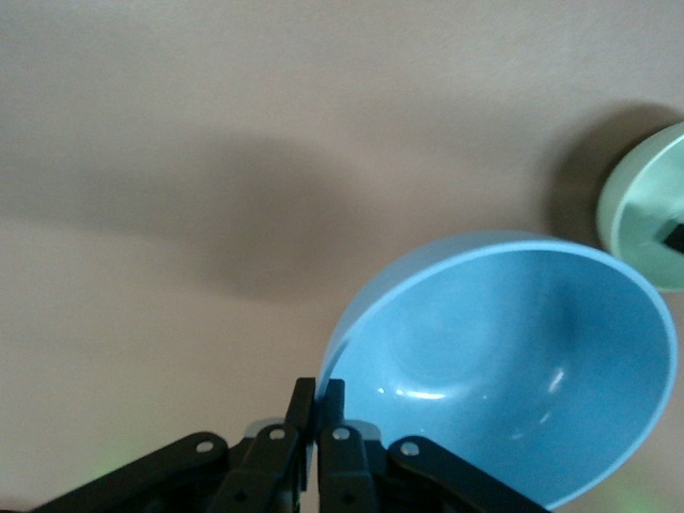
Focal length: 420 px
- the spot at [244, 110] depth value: 29.7cm.
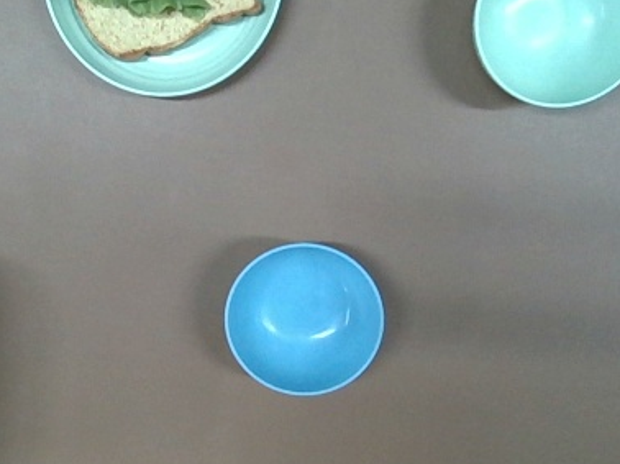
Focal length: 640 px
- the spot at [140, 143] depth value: 56.3cm.
